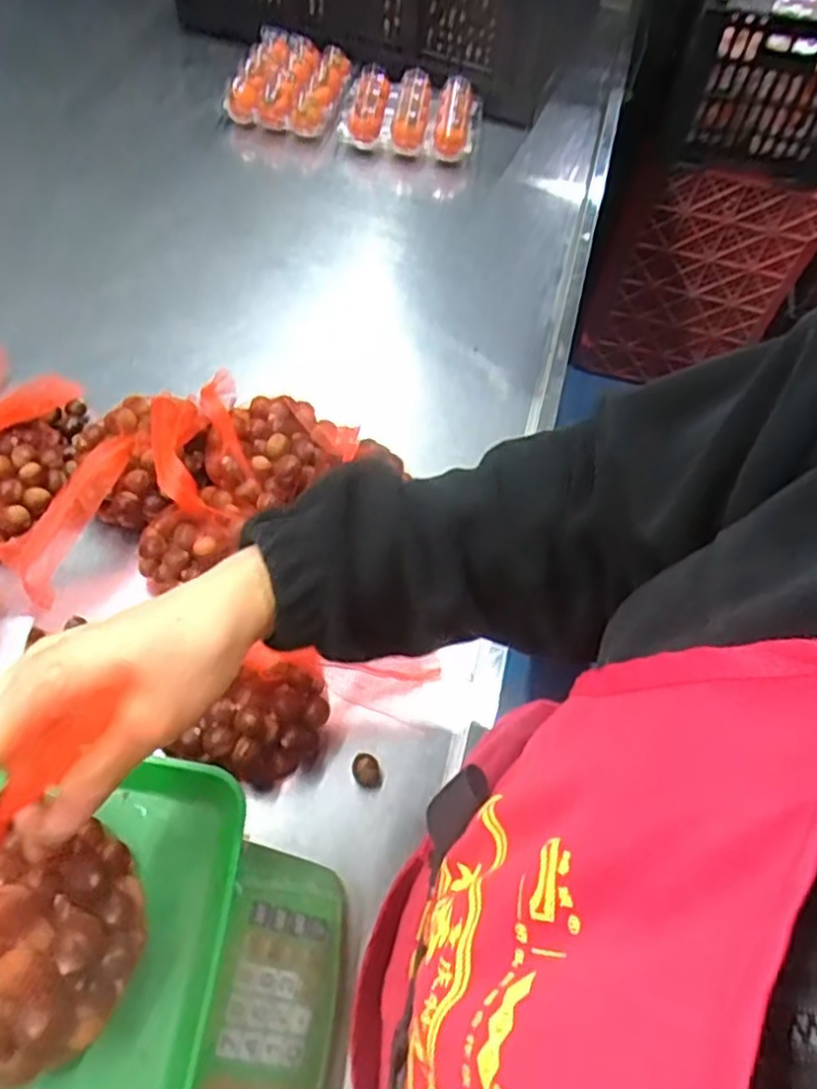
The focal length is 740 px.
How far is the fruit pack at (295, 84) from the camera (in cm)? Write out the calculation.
Endpoints: (237, 71), (340, 102)
Actual size ≈ 15.1 cm
Apparent size = √((340 - 237)² + (102 - 71)²) = 108 px
Distance = focal length · actual size / apparent size = 740 · 15.1 / 108 = 103.5 cm
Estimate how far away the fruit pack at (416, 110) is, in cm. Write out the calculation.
Endpoints: (339, 120), (475, 119)
Actual size ≈ 19.0 cm
Apparent size = √((475 - 339)² + (120 - 119)²) = 136 px
Distance = focal length · actual size / apparent size = 740 · 19.0 / 136 = 103.4 cm
